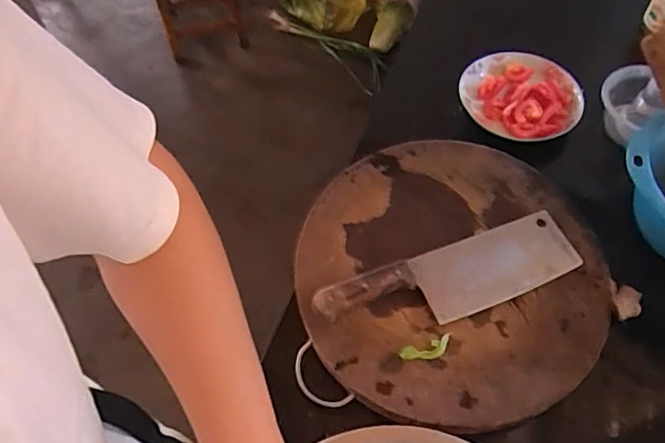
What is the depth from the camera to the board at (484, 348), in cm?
60.1
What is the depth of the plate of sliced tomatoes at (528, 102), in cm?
78.3
